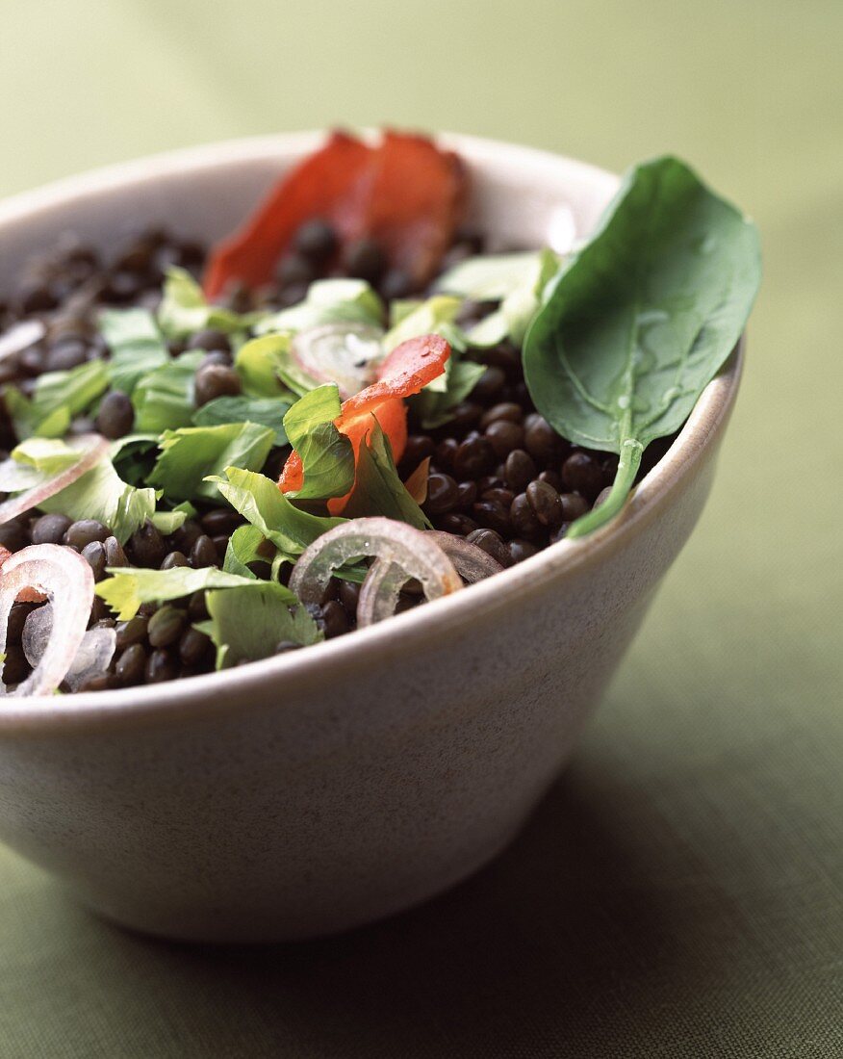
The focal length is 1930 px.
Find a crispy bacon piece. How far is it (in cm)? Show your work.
Location: (354, 207)
Endpoints: (212, 251), (464, 175)
Size in pixels = √((464 - 212)² + (251 - 175)²) = 263 px
True size ≈ 4.9 cm
Depth = focal length · true size / size in pixels = 1930 · 4.9 / 263 = 36.0 cm
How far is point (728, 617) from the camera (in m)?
0.342
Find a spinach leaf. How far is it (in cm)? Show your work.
Location: (641, 319)
Endpoints: (568, 535), (698, 179)
Size in pixels = √((698 - 568)² + (535 - 179)²) = 379 px
True size ≈ 5.7 cm
Depth = focal length · true size / size in pixels = 1930 · 5.7 / 379 = 29.0 cm
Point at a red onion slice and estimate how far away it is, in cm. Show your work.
Location: (388, 552)
Endpoints: (296, 562), (451, 564)
Size in pixels = √((451 - 296)² + (564 - 562)²) = 155 px
True size ≈ 2.0 cm
Depth = focal length · true size / size in pixels = 1930 · 2.0 / 155 = 24.9 cm
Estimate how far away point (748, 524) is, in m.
0.360
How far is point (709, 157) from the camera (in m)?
0.462
